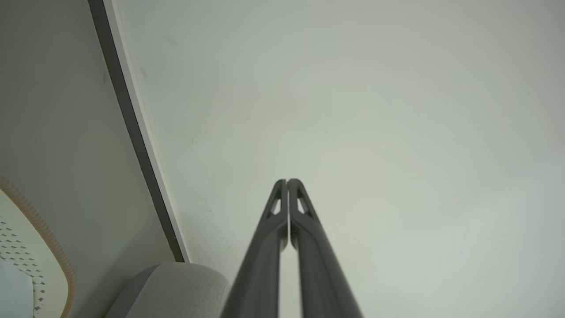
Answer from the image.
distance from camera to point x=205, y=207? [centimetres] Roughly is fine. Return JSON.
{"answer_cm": 80}

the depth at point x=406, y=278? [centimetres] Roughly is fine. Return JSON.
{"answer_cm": 96}

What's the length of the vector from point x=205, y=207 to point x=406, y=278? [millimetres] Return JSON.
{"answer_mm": 938}

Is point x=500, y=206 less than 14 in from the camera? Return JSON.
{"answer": false}

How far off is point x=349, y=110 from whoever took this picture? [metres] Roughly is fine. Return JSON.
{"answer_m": 0.61}

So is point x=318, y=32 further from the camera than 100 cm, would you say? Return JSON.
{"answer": false}

